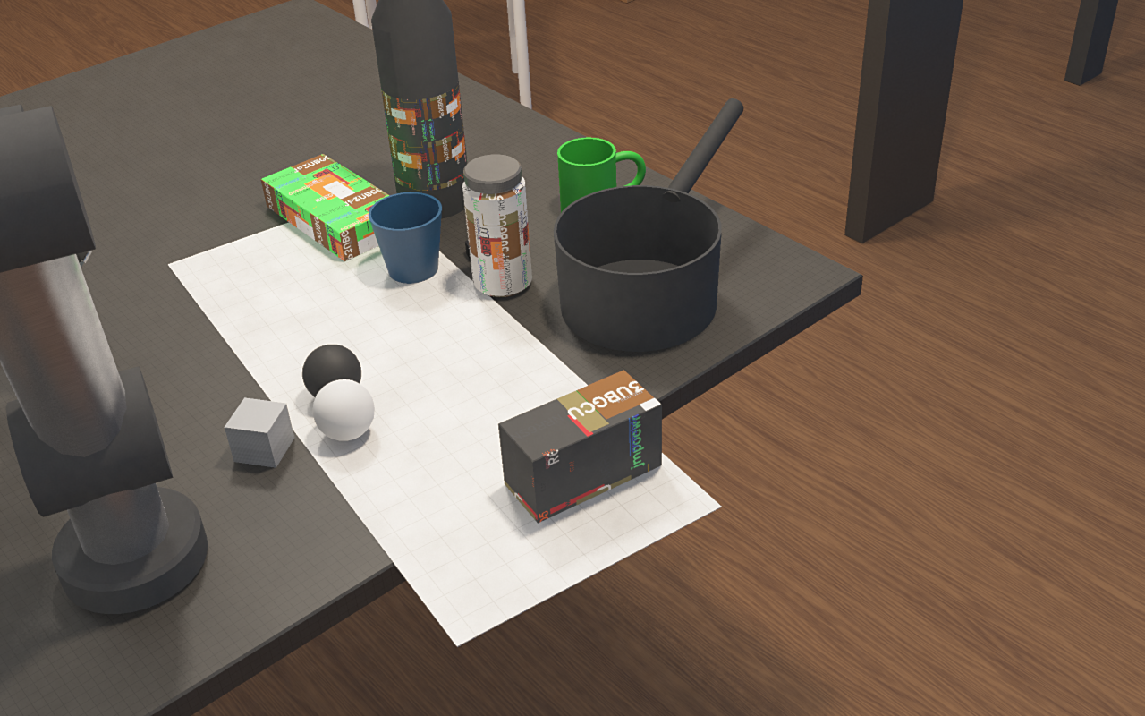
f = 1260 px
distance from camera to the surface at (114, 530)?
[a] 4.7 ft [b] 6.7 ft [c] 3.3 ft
[c]
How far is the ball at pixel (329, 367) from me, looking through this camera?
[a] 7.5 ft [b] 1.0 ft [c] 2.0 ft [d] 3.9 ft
[d]
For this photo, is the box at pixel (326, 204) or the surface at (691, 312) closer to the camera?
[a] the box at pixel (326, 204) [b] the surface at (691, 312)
[b]
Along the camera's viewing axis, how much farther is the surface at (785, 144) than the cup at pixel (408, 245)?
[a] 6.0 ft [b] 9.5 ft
[a]
